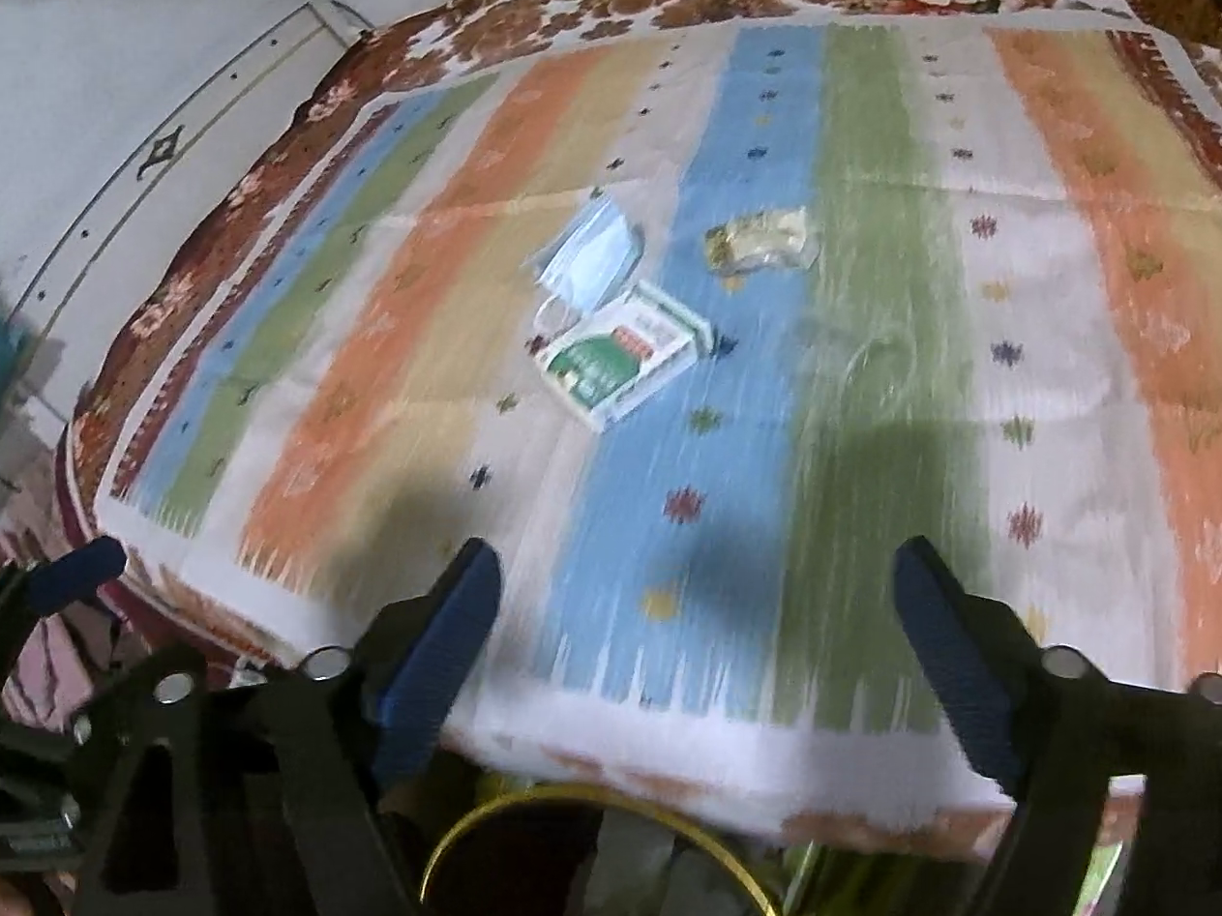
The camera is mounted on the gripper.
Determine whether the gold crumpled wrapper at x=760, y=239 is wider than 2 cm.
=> Yep
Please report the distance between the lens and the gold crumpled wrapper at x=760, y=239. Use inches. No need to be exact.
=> 16 in
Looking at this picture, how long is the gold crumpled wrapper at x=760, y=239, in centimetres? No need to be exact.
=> 8 cm
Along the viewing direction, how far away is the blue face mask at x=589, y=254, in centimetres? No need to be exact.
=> 43 cm
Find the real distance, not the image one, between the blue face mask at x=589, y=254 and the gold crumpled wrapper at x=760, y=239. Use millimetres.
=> 125 mm
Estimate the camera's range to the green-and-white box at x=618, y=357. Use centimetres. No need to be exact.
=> 37 cm
